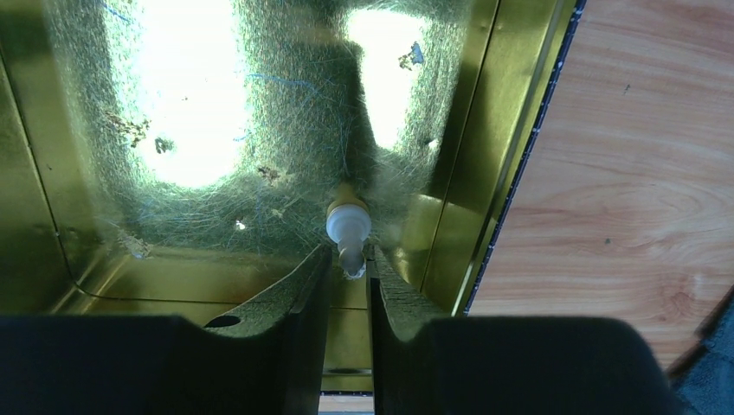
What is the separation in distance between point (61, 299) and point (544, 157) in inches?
8.90

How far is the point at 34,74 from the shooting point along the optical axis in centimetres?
13.0

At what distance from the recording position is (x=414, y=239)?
17.9 cm

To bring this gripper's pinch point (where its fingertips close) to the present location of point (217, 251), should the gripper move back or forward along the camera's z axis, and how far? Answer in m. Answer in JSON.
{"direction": "forward", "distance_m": 0.023}

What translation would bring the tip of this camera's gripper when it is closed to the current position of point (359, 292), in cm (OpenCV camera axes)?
(0.4, 2.6, 4.3)

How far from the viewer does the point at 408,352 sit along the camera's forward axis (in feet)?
0.146

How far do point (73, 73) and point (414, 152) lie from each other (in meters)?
0.129

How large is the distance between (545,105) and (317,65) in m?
0.080

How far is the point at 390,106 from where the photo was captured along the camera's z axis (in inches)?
5.77

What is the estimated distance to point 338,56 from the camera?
13.6 cm

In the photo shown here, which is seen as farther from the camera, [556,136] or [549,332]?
[556,136]

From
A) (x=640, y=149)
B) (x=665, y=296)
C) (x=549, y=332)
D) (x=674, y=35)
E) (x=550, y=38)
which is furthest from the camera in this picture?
(x=665, y=296)

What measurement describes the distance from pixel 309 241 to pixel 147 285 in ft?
0.269

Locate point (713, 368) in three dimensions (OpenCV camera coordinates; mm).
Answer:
(231, 108, 244)

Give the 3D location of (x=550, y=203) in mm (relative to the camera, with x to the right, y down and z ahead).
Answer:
(91, -1, 181)

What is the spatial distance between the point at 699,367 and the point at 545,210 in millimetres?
181

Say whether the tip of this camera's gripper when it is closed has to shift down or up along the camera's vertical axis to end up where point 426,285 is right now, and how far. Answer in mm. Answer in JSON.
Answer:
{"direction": "down", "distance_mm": 21}

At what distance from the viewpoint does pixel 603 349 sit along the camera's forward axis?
0.031 m

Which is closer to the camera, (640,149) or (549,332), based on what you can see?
(549,332)

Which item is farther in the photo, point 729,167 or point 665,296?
point 665,296

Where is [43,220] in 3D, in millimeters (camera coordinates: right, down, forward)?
(-132, 6, 152)

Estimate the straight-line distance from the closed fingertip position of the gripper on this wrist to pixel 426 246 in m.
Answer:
0.049

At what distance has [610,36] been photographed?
0.145 meters

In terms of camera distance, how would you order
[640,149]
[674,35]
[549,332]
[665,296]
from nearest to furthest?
[549,332] < [674,35] < [640,149] < [665,296]

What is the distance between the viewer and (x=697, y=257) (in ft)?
0.681

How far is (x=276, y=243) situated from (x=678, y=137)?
19.1 cm

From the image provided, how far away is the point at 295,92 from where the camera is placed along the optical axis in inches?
5.53
